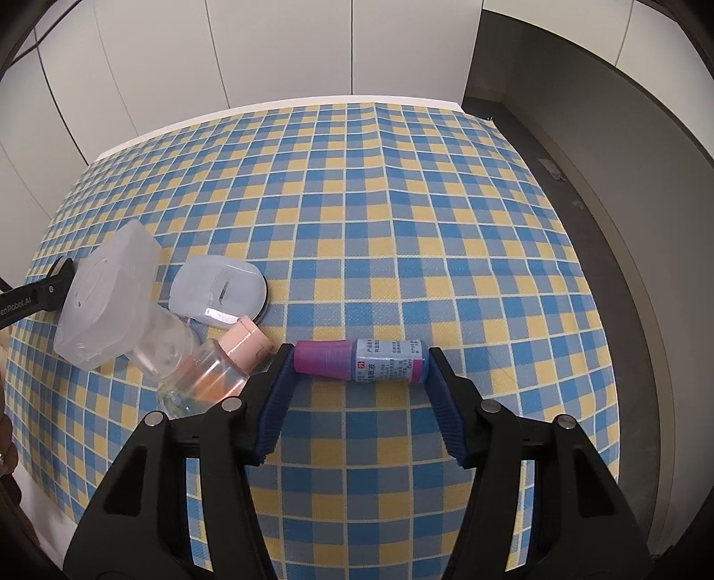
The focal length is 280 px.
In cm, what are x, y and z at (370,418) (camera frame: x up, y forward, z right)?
(-5.5, 10.1, 0.5)

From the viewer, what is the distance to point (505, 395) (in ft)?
0.34

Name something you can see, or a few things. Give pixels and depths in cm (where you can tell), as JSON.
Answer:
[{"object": "white oval case", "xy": [219, 295]}, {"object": "small eye-drop bottle", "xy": [379, 366], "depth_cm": 10.3}, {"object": "translucent plastic box", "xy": [107, 304]}, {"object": "clear jar", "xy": [165, 353]}, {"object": "pink-capped clear bottle", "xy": [210, 375]}]

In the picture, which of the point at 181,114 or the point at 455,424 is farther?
the point at 181,114

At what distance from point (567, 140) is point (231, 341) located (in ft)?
4.82

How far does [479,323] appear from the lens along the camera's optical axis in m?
0.12

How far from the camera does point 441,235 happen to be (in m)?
0.15

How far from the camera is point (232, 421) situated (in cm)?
6.2

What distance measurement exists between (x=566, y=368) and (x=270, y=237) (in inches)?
6.88

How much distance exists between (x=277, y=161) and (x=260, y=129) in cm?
6.1

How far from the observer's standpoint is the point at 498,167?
0.18 meters

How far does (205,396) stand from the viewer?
96mm

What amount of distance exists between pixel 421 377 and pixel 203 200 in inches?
6.74

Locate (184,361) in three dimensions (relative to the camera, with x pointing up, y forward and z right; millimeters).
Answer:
(-35, 102, -77)

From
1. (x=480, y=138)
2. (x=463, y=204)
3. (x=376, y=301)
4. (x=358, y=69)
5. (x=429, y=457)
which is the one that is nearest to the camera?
(x=429, y=457)

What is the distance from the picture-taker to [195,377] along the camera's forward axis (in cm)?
9.8

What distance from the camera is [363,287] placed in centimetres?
13.0

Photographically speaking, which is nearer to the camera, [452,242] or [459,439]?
[459,439]
